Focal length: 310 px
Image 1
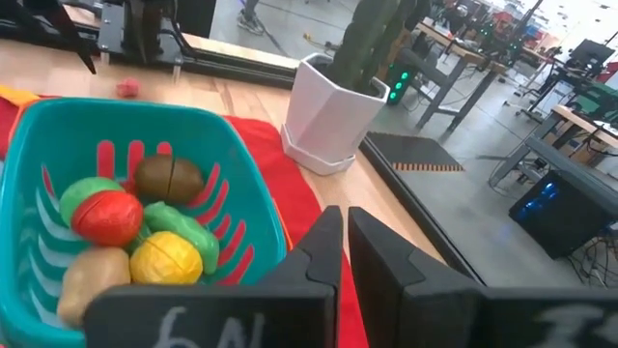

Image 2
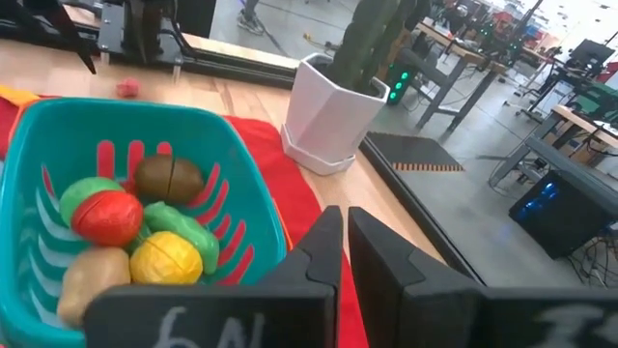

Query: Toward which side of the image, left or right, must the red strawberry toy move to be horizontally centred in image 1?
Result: right
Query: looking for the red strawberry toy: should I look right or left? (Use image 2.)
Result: left
